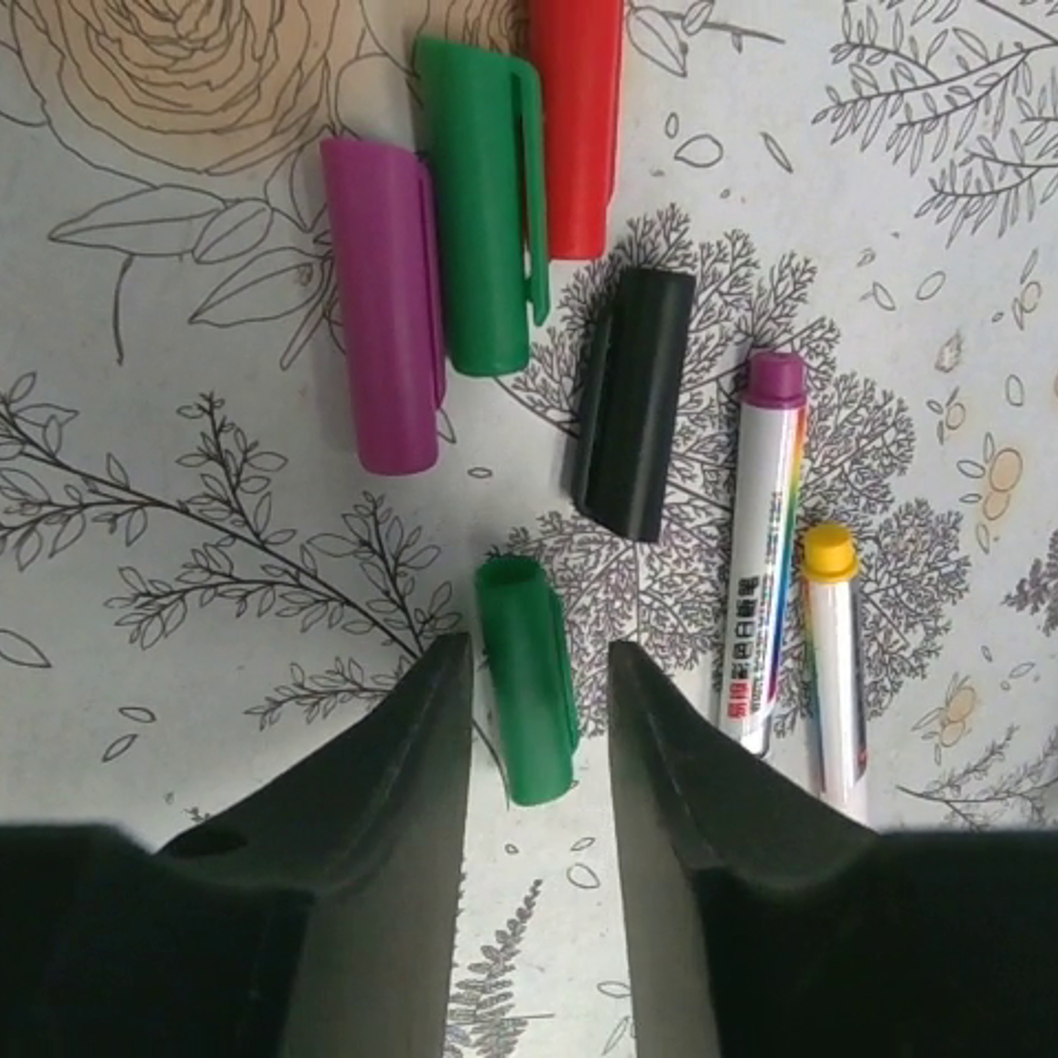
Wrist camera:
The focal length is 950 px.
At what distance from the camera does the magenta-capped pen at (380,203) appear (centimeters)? 11.2 cm
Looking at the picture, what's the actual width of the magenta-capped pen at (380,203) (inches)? 0.5 in
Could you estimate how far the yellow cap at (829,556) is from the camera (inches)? 6.9 in
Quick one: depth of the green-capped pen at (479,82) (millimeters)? 113 mm
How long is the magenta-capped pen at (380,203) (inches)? 1.6 in
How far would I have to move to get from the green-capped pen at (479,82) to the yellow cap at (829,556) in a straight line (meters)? 0.103 m
